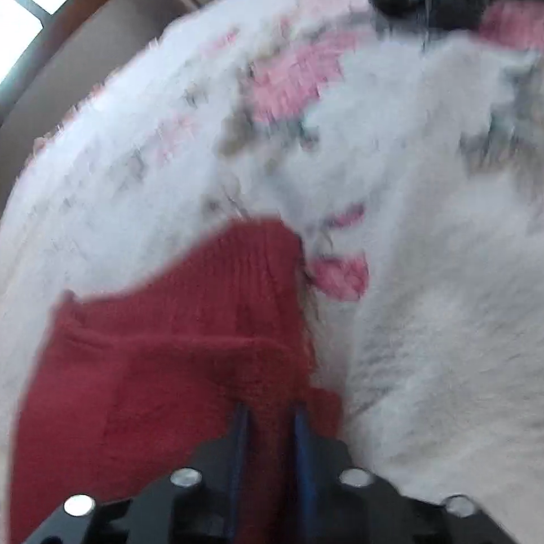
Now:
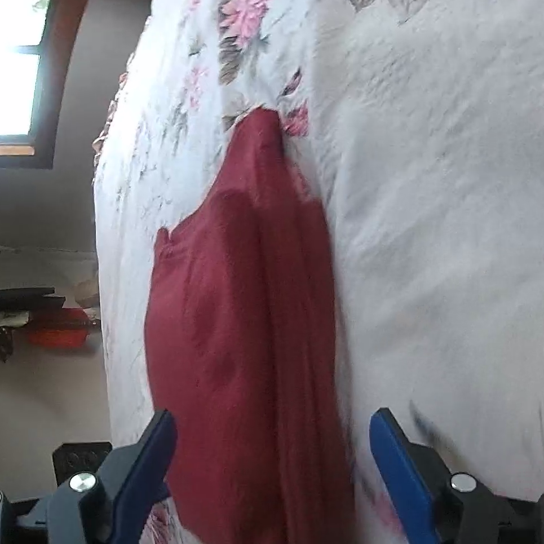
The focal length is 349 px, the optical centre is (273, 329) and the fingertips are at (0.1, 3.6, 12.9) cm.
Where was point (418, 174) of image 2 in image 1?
[500, 440]
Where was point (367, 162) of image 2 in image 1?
[444, 402]
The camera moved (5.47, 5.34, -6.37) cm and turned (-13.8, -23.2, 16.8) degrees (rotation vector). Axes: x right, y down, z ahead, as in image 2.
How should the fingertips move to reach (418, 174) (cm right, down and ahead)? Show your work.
Same point in image 1: (500, 440)
Lens distortion: too large to triangulate
Estimated depth ≈ 11.9 cm
Right of the camera ≈ 5.7 cm
Down from the camera ≈ -6.1 cm
From the fingertips = (right, down, depth) − fingertips = (5.7, -6.1, 11.9) − (0.1, 3.6, 12.9) = (5.6, -9.7, -1.0) cm
If I closed now, would that point be between the fingertips? no
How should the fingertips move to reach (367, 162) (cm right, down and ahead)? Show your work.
Same point in image 1: (444, 402)
Lens distortion: large, but it mostly cancels out here
Corrected for the turn = (444, 402) rotated by (13.8, 23.2, -16.8) degrees = (683, 230)
Parallax in x = 683 − 367 = 316 px
Pixels from centre = 683 − 273 = 410 px
Depth = (focal length × move right − pixels from centre × move ahead) ÷ parallax = (349 × 5.47 − 410 × (-6.37)) ÷ 316 = (1909.03 − (-2611.7)) ÷ 316 = 4520.73 ÷ 316 = 14.3 cm
Right of the camera ≈ 4.4 cm
Down from the camera ≈ -7.7 cm
From the fingertips = (right, down, depth) − fingertips = (4.4, -7.7, 14.3) − (0.1, 3.6, 12.9) = (4.3, -11.3, 1.4) cm
If I closed now, would that point be between the fingertips? no
